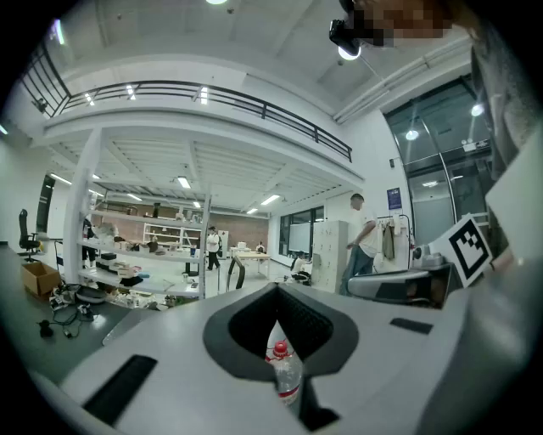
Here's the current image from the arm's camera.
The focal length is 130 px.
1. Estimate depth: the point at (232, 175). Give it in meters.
3.118
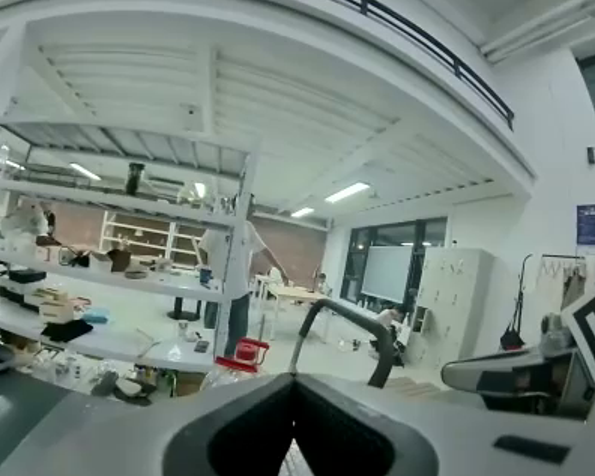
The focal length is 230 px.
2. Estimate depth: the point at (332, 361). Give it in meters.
2.796
